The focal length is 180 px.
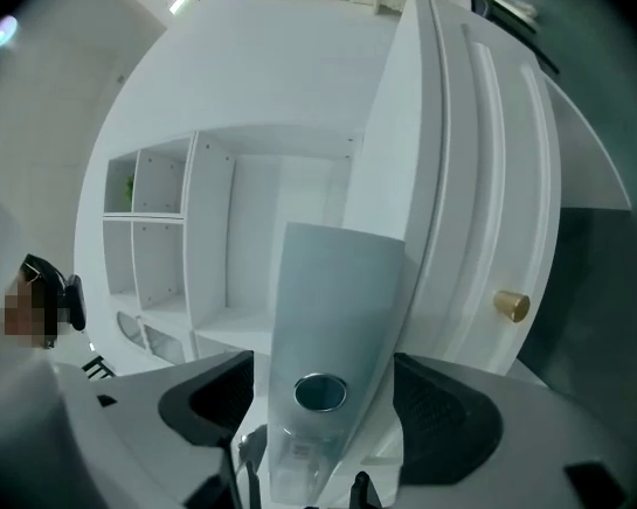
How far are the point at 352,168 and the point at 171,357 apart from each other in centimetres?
107.2

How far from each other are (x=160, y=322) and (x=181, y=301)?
0.179 metres

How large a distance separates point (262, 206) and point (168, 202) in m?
0.461

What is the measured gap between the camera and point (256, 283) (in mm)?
747

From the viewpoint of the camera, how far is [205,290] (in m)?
0.604

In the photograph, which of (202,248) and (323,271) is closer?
(323,271)

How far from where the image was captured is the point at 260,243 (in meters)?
0.720

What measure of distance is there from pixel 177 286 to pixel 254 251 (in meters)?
0.501

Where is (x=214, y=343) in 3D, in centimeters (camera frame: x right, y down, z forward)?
(-45.6, 38.2, 64.9)

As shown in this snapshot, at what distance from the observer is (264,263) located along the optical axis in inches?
28.77

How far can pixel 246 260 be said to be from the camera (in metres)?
0.737

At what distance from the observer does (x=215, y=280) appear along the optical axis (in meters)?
0.671

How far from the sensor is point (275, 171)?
671 mm

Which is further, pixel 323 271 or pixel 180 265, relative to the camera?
pixel 180 265

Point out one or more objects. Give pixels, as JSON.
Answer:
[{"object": "panel", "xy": [332, 304]}, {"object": "brass knob", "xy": [510, 308]}]

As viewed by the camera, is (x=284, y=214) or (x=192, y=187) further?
(x=284, y=214)

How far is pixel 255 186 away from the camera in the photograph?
0.688m

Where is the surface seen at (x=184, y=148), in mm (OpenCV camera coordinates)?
(-502, -407, 526)
